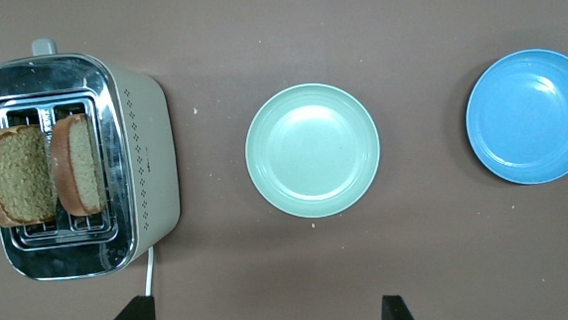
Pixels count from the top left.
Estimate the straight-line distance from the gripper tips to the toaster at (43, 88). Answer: Roughly 381 mm
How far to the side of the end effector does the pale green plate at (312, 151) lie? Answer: Right: 37 mm
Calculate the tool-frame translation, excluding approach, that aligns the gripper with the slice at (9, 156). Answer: Left: 281 mm, up: 44 mm
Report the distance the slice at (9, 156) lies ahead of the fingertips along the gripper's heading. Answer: Roughly 229 mm
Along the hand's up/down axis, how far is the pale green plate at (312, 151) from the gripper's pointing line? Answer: Up: 35 mm
